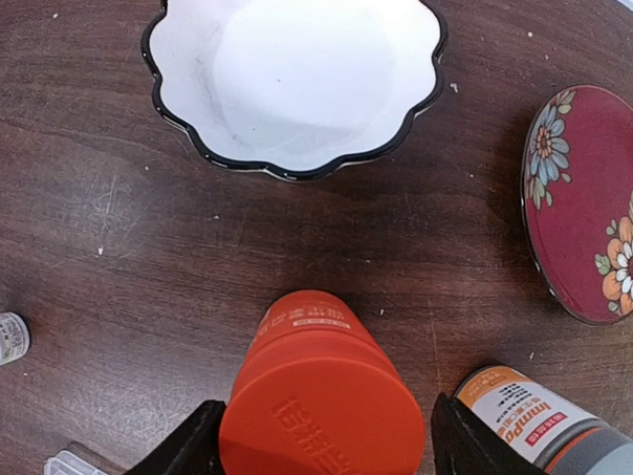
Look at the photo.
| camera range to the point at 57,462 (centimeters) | 17.2 |
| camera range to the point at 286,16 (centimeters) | 17.1 |
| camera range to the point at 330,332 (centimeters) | 9.5 |
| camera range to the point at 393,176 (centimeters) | 18.4 |
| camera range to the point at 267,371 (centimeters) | 7.3 |
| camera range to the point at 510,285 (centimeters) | 18.7 |
